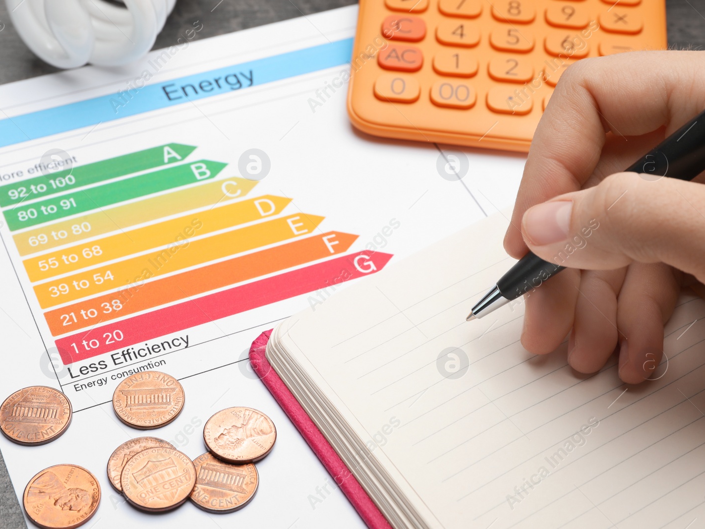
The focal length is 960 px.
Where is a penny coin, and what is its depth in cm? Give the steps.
Position in the image: (158, 479)
Edge pixels: (122, 485), (195, 472)
Span in pixels = sqrt((195 - 122)**2 + (485 - 472)**2) = 74 px
Actual span ~ 1.8 cm
Distance = focal length * actual span / span in pixels = 960 * 1.8 / 74 = 23.4 cm
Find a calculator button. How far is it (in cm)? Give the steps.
Position in the image: (455, 63)
Edge pixels: (433, 63), (477, 65)
Span in pixels = sqrt((477 - 433)**2 + (65 - 63)**2) = 44 px
Actual span ~ 1.4 cm
Distance = focal length * actual span / span in pixels = 960 * 1.4 / 44 = 30.5 cm
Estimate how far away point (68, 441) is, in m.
0.241
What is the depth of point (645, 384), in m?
0.243
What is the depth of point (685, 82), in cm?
24.3
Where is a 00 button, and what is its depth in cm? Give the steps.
Position in the image: (453, 94)
Edge pixels: (431, 92), (475, 96)
Span in pixels = sqrt((475 - 431)**2 + (96 - 92)**2) = 44 px
Actual span ~ 1.4 cm
Distance = focal length * actual span / span in pixels = 960 * 1.4 / 44 = 30.5 cm
